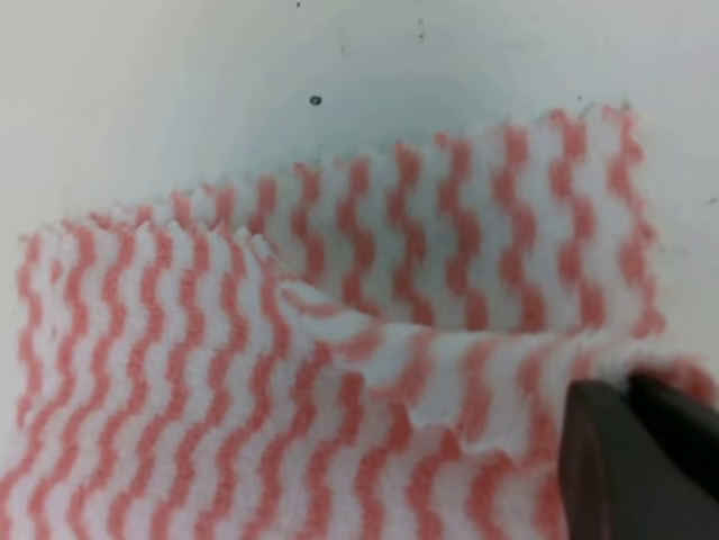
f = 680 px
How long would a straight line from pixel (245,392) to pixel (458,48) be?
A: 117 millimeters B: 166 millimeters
A
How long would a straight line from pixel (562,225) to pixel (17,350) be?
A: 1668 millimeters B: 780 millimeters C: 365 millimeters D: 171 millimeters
D
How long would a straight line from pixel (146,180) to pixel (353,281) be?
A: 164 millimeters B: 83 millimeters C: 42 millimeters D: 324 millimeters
B
